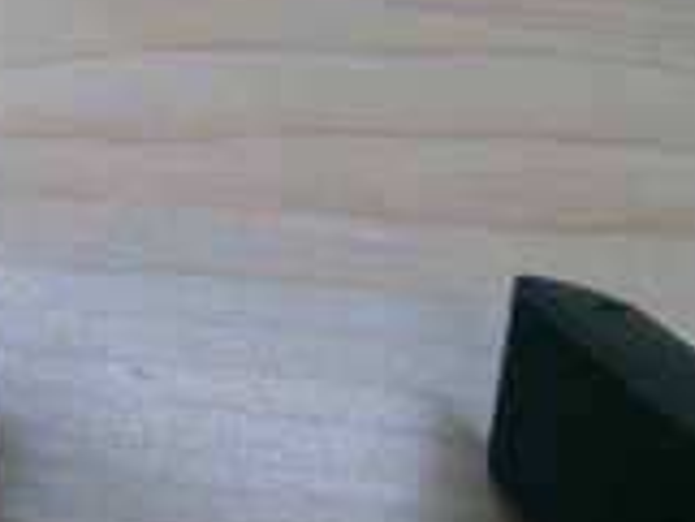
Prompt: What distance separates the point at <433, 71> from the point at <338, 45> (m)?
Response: 0.014

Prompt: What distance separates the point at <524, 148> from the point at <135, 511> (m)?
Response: 0.075

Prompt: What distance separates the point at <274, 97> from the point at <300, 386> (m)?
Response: 0.045

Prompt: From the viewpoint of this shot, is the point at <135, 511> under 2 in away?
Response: No

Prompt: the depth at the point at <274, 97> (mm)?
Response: 137

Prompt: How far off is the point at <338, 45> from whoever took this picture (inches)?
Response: 5.7

